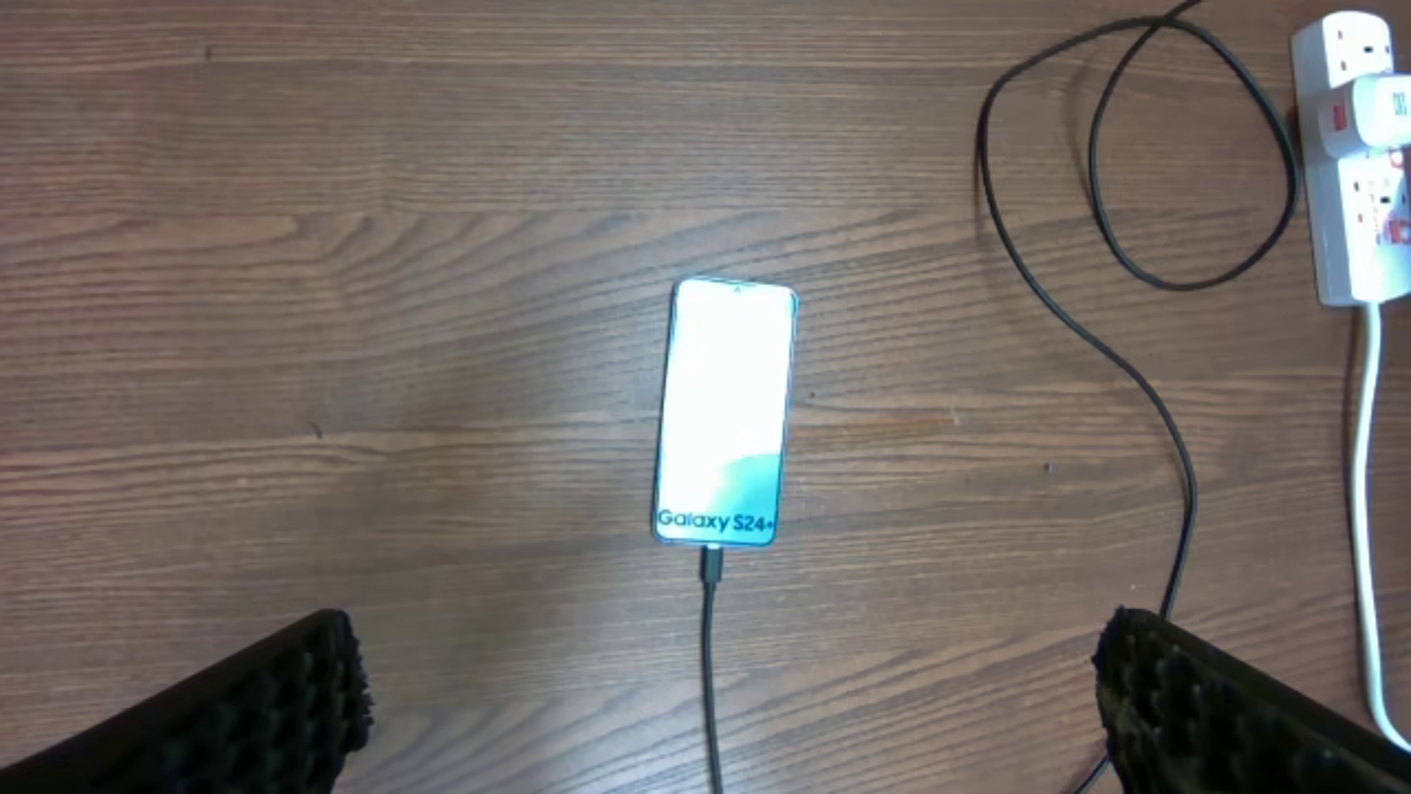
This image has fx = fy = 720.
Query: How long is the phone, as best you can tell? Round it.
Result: 16 centimeters
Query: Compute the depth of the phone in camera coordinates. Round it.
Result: 44 centimeters
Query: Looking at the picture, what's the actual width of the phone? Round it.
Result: 8 centimeters
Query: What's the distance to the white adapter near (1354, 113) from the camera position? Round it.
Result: 48 centimeters
